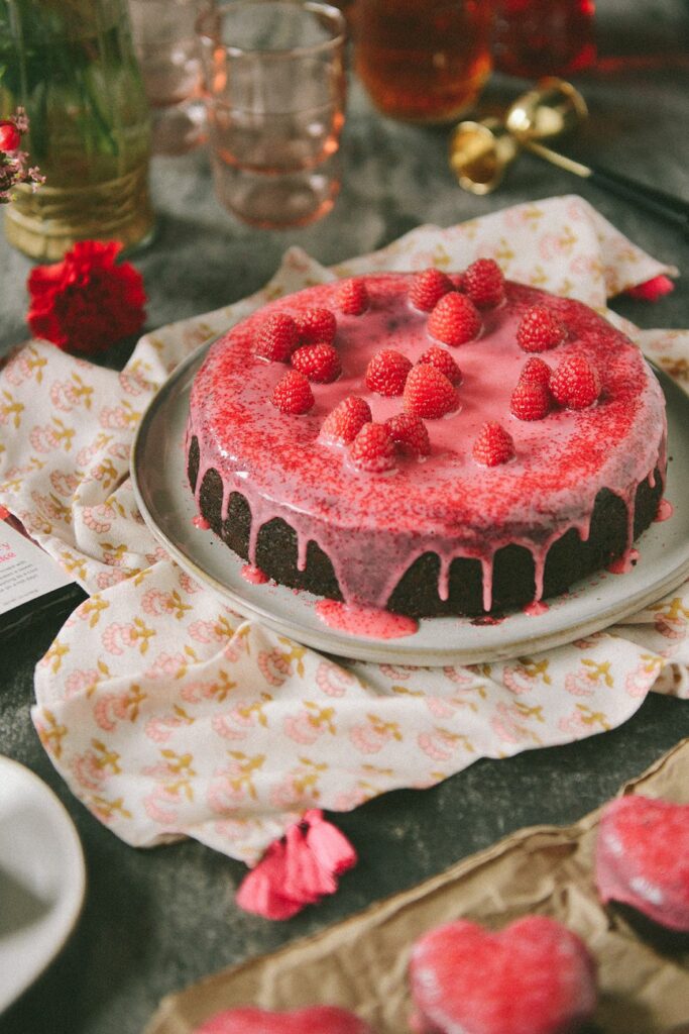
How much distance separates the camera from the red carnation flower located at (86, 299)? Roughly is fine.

Around 82 cm

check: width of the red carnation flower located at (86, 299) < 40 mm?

No

